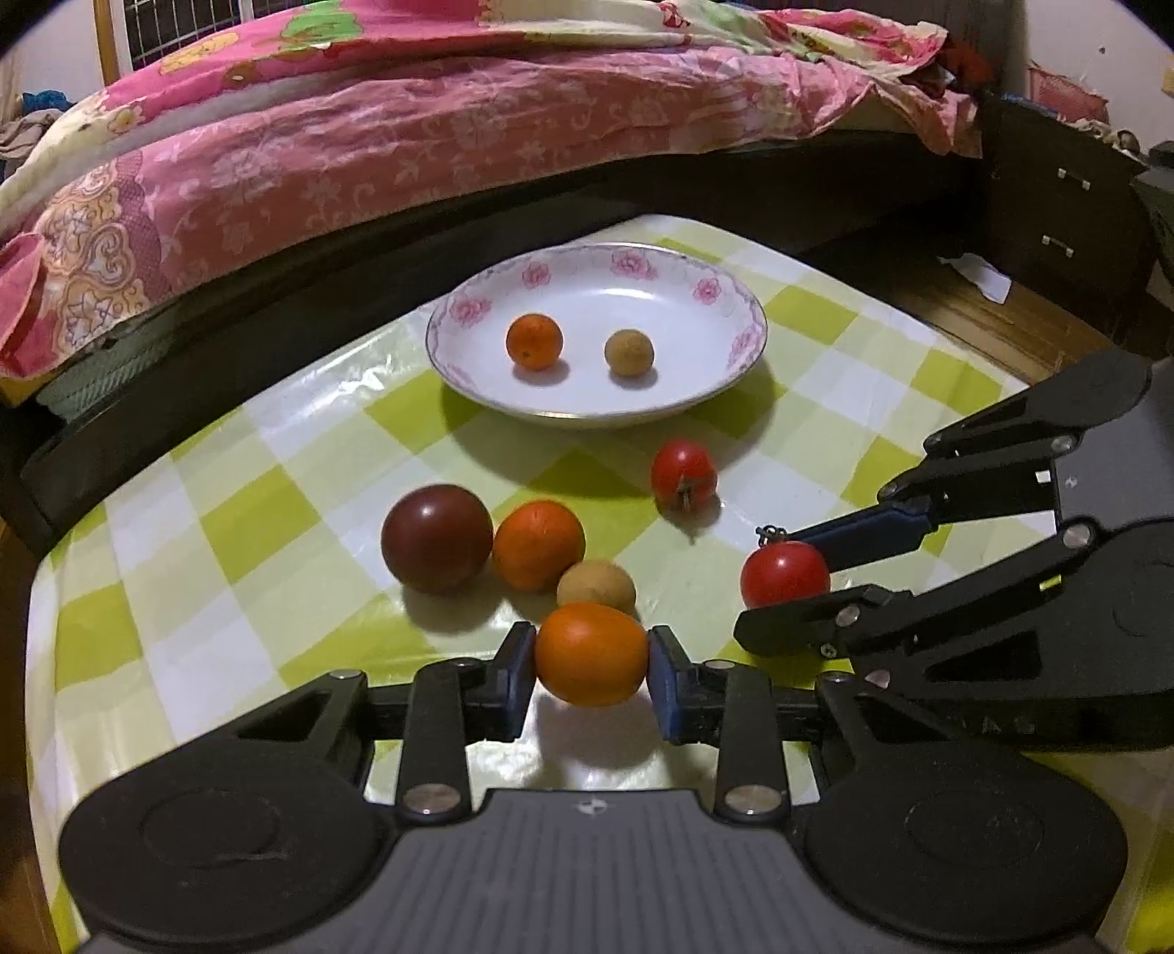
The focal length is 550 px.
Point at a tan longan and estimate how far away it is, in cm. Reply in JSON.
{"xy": [629, 353], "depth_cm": 26.9}
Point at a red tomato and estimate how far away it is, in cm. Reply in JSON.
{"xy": [684, 474], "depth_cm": 21.3}
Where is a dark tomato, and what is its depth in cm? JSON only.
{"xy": [436, 538], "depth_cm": 18.2}
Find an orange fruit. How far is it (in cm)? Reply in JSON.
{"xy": [592, 654], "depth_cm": 13.8}
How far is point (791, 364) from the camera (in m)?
0.29
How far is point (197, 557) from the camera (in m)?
0.21
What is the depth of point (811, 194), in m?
0.57
